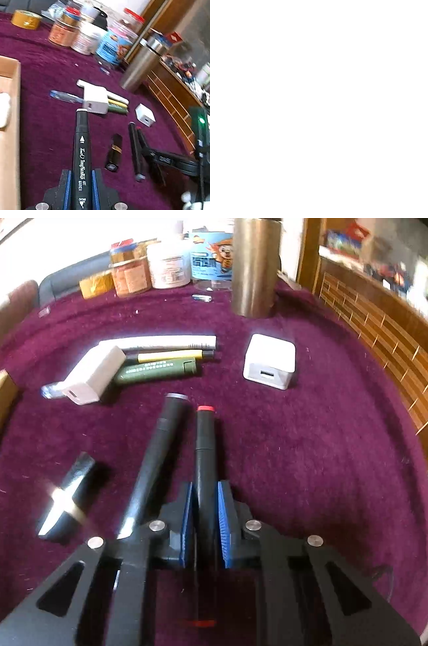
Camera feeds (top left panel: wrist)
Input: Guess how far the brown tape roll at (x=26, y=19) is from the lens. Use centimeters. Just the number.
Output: 50.1
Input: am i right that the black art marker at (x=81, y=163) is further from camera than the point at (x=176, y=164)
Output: Nope
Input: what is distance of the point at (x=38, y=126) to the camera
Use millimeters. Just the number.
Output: 228
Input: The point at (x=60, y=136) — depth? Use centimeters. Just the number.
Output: 24.0
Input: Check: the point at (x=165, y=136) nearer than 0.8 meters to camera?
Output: Yep
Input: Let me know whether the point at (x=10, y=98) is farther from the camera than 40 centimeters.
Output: Nope
